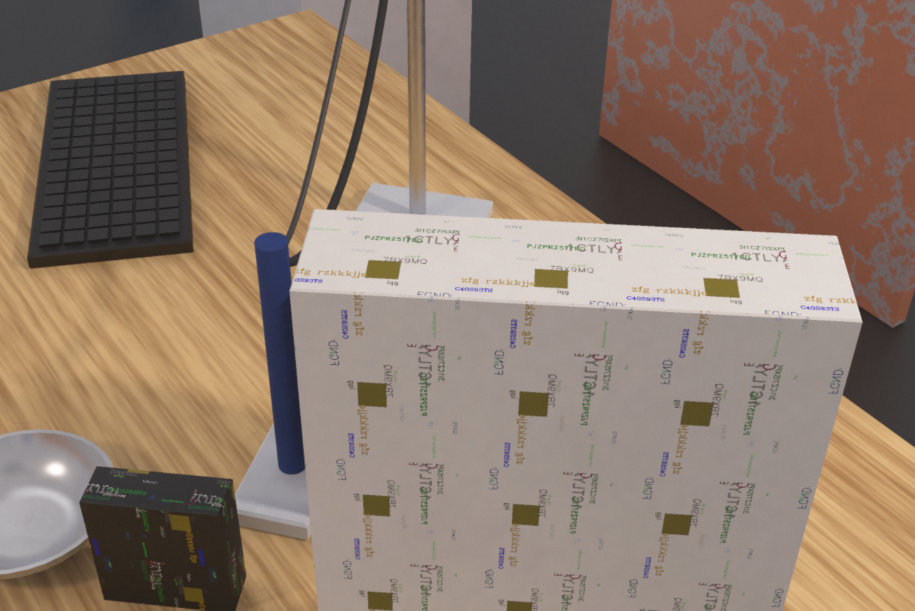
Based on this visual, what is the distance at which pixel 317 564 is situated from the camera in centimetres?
57.3

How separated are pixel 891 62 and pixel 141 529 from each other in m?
1.493

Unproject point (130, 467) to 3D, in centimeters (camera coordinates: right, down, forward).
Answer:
(-21.8, 10.8, 82.3)

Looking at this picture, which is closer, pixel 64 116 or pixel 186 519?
pixel 186 519

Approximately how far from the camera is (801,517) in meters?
0.531

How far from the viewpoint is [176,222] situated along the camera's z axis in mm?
1020

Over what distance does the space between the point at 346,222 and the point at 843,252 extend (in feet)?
5.542

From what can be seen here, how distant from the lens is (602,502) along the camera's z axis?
53.4 centimetres

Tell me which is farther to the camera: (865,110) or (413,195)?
(865,110)

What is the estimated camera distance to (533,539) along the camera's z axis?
55.1 cm

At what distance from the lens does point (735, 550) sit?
1.793 ft

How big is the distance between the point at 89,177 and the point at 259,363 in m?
0.289

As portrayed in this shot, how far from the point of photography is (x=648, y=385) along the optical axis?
1.610ft

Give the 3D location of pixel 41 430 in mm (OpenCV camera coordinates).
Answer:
(-272, 82, 807)

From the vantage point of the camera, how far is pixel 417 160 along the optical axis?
99.1 centimetres

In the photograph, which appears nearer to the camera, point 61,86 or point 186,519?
point 186,519

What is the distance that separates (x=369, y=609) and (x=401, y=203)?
515mm
